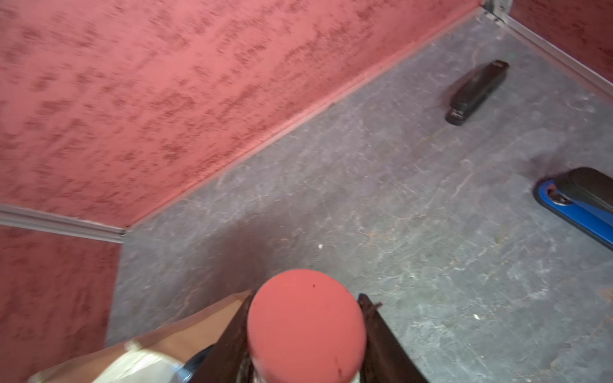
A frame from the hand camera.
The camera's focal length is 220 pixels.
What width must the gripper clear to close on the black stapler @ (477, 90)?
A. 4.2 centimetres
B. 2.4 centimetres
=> A.
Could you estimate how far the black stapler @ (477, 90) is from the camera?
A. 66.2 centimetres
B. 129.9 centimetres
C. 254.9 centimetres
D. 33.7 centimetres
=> D.
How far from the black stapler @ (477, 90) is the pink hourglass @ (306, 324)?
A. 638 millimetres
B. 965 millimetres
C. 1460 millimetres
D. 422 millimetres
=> D.
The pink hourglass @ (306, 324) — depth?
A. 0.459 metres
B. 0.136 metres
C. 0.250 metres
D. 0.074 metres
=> D.
